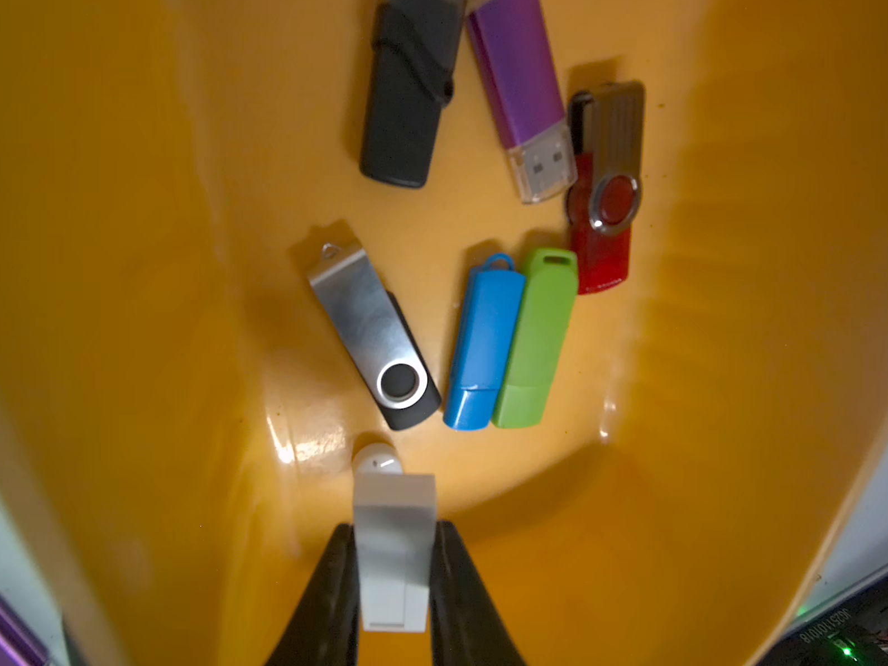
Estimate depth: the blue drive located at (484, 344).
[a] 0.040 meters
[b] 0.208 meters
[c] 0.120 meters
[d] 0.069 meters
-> c
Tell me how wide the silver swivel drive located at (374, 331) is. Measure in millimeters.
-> 19 millimeters
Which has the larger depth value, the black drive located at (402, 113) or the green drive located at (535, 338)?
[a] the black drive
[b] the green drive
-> b
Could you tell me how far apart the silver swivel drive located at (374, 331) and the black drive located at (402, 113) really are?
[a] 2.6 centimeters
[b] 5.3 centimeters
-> b
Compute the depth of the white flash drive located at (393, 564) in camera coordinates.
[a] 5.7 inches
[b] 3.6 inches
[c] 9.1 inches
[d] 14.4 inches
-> b
